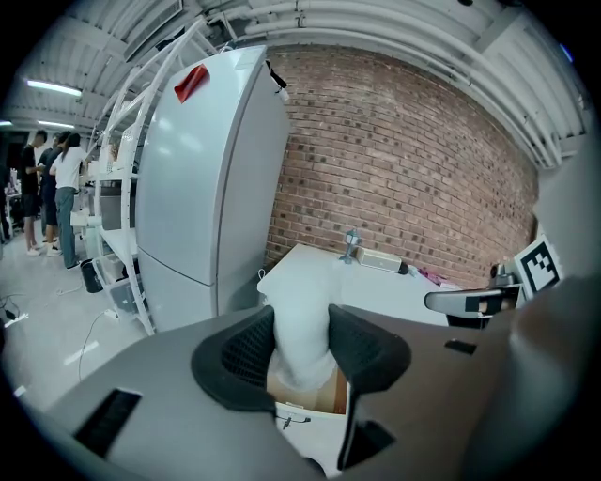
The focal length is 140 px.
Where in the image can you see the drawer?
(315, 395)

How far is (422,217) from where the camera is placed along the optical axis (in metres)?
0.80

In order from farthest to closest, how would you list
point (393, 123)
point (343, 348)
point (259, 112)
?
1. point (393, 123)
2. point (259, 112)
3. point (343, 348)

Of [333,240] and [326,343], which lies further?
[333,240]

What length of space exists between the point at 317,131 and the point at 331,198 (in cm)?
47.8

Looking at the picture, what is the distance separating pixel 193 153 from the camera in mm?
329

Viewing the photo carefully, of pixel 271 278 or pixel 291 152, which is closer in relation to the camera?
pixel 271 278

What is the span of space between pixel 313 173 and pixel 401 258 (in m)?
0.85

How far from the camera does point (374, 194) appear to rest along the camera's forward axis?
2.742 ft

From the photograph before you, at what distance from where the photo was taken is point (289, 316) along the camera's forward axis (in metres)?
0.08

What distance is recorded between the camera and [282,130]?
664mm

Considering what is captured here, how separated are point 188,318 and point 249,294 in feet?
1.26

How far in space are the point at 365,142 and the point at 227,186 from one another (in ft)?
2.94

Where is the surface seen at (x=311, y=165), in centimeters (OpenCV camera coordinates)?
(7.1, -47.3, 86.7)

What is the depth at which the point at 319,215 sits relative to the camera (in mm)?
914

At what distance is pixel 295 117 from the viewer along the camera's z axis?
2.703 ft

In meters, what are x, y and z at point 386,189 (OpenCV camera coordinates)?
(0.559, -0.318, 0.816)

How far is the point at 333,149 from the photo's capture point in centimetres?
82.7
